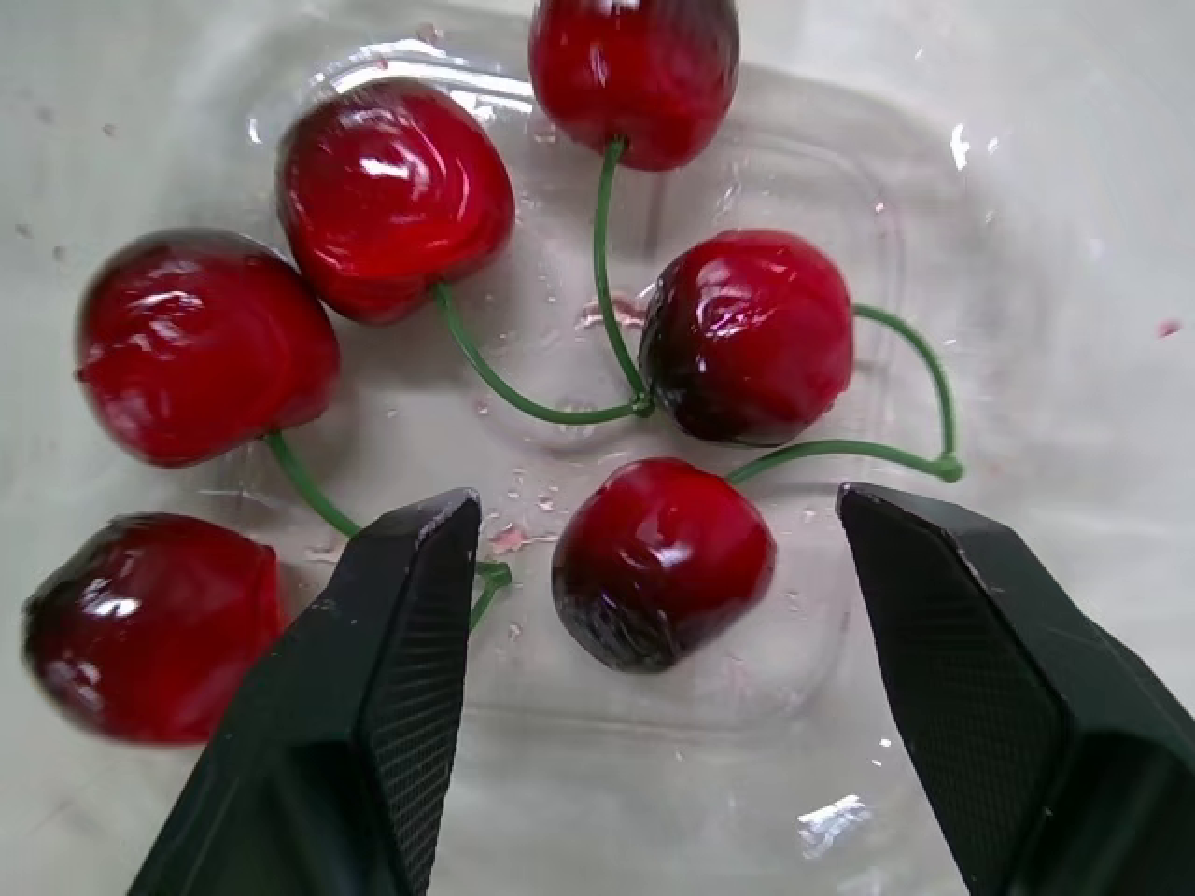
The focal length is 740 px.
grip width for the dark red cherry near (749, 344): 0.029 m
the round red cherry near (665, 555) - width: 0.030 m
